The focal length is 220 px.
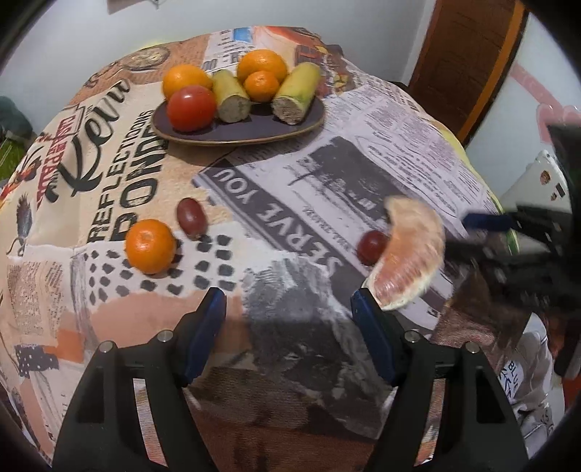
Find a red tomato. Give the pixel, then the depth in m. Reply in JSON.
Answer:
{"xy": [191, 107], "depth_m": 0.163}

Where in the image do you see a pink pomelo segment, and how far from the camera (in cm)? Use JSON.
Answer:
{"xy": [408, 256], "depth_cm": 12.4}

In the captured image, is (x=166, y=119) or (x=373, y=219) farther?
(x=166, y=119)

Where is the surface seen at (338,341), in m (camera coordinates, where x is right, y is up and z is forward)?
(0.025, -0.057, 0.107)

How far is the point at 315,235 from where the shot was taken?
14.4 cm

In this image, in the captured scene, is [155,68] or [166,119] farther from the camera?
[155,68]

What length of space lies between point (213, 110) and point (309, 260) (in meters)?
0.16

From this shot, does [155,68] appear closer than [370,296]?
No

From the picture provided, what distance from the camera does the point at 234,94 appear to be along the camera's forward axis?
176mm

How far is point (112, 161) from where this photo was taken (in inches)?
6.79

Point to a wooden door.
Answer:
(468,54)

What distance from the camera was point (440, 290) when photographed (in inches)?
5.31

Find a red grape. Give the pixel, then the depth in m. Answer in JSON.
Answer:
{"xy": [191, 217], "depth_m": 0.132}

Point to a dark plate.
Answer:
(232,136)

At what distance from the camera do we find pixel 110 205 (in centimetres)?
14.8

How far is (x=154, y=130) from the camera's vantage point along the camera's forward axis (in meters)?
0.17

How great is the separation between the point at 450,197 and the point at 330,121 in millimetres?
155

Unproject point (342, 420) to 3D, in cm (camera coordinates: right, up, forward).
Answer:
(2.4, -8.8, 7.6)

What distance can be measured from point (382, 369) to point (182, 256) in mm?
129

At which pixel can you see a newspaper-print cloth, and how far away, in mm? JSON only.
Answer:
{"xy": [326, 174], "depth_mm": 181}

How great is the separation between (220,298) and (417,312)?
0.393ft

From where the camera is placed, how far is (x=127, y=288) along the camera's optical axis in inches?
4.47

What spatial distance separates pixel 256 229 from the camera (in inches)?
5.66
